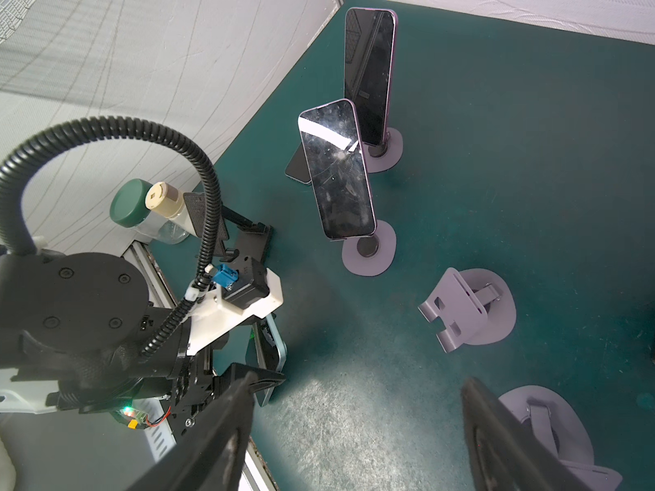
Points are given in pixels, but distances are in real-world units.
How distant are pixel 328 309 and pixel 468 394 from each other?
1.056 ft

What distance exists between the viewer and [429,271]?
35.5cm

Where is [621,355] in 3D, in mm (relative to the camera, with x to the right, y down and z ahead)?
(289, 102, 243)

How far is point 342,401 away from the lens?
0.353 meters

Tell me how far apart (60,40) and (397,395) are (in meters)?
0.673

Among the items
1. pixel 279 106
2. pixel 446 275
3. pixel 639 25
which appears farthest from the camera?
pixel 279 106

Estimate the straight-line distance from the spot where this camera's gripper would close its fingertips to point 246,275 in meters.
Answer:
0.166

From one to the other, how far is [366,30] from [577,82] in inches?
11.95

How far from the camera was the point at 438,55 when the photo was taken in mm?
467

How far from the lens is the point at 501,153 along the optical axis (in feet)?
1.181

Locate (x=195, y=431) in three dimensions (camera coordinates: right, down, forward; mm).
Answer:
(-32, 43, 74)

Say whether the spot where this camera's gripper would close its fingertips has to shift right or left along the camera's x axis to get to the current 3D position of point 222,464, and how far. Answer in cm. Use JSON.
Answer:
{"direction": "left", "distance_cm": 3.9}

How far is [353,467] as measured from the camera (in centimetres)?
32.4

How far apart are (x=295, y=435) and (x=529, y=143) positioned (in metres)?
0.477

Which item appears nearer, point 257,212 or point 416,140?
point 416,140

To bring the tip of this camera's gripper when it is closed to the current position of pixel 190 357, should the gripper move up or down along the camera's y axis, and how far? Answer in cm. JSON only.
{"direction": "down", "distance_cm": 4.9}

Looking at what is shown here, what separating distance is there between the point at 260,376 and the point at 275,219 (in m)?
0.275

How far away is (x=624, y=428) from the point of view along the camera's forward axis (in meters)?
0.229

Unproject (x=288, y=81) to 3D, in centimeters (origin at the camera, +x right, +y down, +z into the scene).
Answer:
(-8.6, -35.2, 63.4)

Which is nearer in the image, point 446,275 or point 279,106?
point 446,275

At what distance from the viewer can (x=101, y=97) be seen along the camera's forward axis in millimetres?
510

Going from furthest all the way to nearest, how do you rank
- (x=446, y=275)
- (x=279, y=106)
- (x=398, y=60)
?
(x=279, y=106), (x=398, y=60), (x=446, y=275)

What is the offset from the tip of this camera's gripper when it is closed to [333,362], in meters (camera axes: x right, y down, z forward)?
(0.000, 0.098, 0.278)

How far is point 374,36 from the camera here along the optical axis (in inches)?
12.59

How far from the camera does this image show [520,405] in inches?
10.55

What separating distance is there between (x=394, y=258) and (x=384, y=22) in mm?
271
